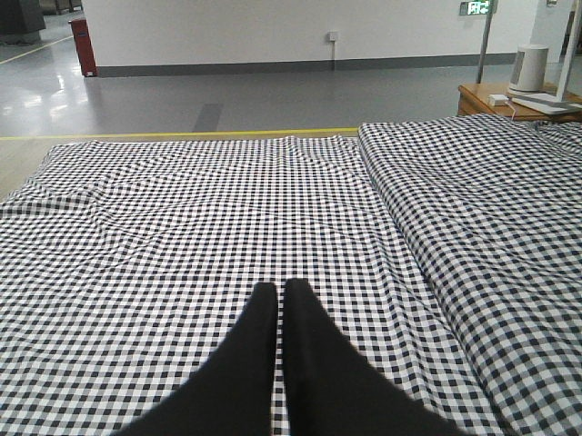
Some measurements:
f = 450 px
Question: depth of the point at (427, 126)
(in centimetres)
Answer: 135 cm.

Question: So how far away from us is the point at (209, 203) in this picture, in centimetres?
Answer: 113 cm.

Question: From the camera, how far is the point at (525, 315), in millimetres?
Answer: 632 mm.

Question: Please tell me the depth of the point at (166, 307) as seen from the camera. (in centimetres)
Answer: 79 cm.

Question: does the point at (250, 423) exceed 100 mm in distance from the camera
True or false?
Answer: False.

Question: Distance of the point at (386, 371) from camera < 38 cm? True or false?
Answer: False.

